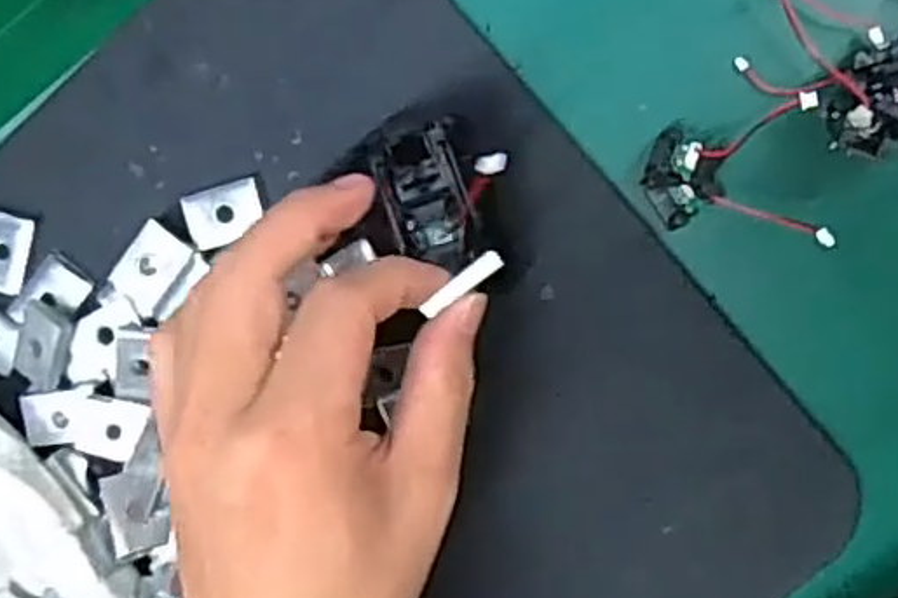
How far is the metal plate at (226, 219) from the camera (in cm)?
35.5
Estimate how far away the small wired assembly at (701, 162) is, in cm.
33.8
